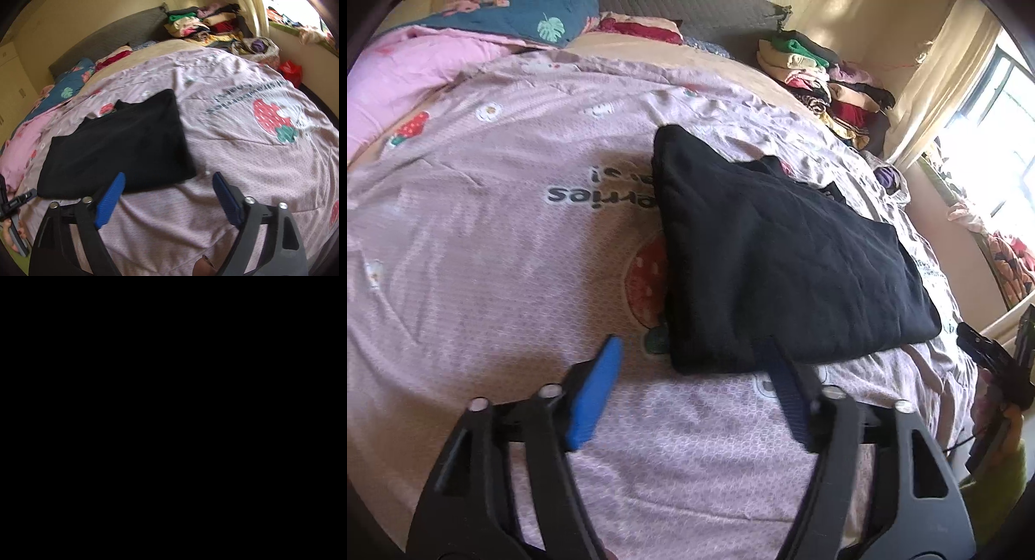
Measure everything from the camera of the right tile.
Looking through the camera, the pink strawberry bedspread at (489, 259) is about 13.6 centimeters away.
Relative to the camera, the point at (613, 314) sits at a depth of 15.1 centimeters.
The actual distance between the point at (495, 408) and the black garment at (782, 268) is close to 19.3 centimeters.
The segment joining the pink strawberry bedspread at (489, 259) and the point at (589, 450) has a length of 13.1 centimeters.
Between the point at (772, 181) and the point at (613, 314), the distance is 22.0 centimeters.
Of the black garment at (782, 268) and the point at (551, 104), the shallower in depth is the black garment at (782, 268).
